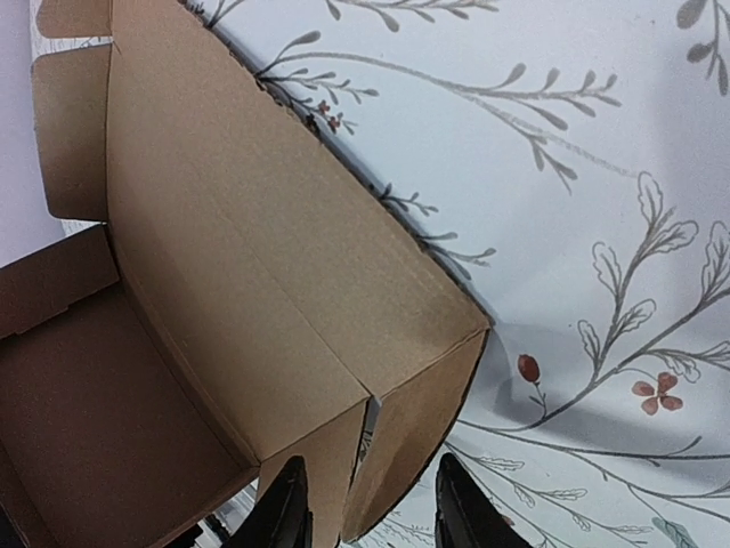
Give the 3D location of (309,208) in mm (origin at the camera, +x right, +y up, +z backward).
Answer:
(-17, 19, -115)

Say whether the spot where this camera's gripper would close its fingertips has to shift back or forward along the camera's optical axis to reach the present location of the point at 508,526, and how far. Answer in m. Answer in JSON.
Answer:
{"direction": "back", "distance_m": 0.035}

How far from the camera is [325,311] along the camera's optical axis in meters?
0.131

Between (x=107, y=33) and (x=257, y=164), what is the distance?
0.178 m

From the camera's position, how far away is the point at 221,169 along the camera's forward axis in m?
0.139

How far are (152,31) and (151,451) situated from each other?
0.995ft

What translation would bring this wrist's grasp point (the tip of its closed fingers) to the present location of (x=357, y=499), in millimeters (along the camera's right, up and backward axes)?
(-4, -12, -5)

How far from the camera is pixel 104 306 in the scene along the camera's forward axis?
33.0cm

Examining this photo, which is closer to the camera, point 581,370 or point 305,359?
point 581,370

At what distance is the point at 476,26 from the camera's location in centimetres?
6.5

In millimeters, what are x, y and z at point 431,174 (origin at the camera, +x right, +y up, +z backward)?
(15, 22, -86)

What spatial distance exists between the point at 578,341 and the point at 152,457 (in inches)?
12.77

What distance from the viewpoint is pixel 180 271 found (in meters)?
0.209

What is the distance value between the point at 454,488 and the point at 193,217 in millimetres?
158

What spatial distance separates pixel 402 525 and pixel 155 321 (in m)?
0.256

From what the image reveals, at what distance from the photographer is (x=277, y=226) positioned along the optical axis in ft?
0.423

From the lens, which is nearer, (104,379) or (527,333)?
(527,333)

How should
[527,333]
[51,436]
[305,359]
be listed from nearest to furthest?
[527,333] < [305,359] < [51,436]

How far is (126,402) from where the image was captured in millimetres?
285

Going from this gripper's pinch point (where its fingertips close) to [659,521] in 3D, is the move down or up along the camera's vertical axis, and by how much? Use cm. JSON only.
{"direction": "down", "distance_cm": 1.9}

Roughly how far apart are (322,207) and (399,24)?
0.055m

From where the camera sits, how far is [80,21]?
158 millimetres

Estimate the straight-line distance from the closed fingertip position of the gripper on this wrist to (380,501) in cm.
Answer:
1.0

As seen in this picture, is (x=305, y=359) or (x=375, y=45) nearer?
(x=375, y=45)

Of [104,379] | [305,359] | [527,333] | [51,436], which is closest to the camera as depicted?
[527,333]

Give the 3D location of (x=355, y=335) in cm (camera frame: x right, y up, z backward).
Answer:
(-0.4, -2.1, -12.6)

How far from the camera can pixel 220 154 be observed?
0.445ft
